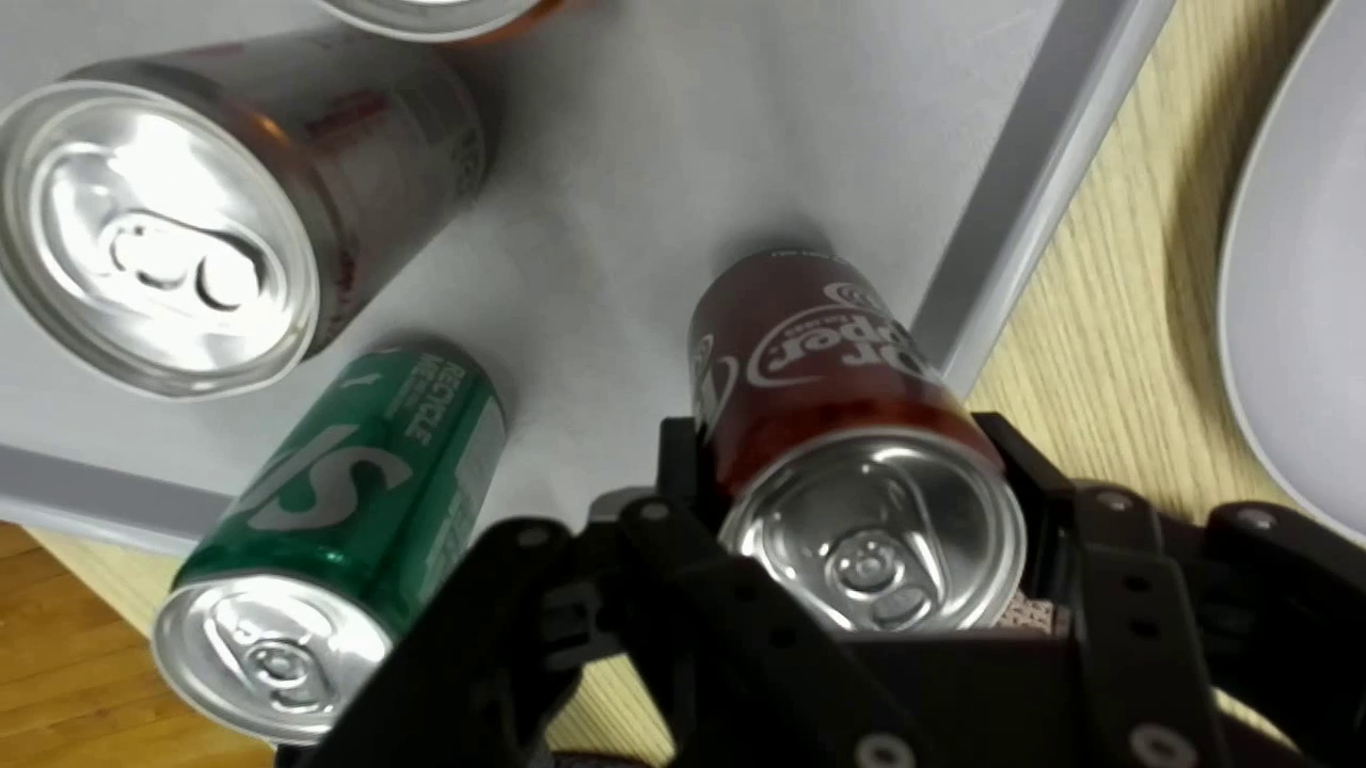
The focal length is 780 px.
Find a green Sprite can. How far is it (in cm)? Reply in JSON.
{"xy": [305, 585], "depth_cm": 15.9}
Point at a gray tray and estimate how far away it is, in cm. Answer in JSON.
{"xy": [723, 124], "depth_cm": 21.5}
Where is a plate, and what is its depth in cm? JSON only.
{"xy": [1292, 270], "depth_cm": 22.8}
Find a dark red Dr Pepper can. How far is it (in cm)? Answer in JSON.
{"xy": [875, 518], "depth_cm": 13.6}
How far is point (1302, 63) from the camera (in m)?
0.193
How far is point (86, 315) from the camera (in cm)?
13.1
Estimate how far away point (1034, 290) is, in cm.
24.0
